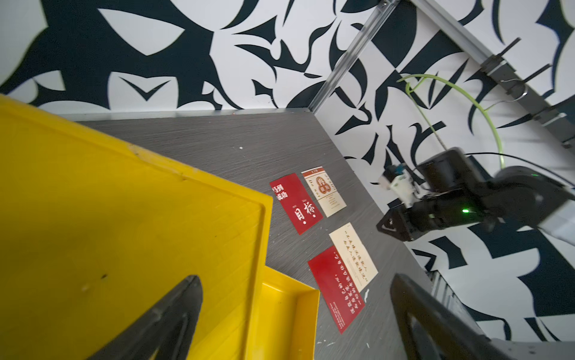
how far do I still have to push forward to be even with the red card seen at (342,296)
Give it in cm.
approx. 22 centimeters
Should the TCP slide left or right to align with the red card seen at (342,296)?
right
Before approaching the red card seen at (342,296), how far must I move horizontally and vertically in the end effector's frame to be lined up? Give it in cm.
right: 11 centimeters, down: 35 centimeters
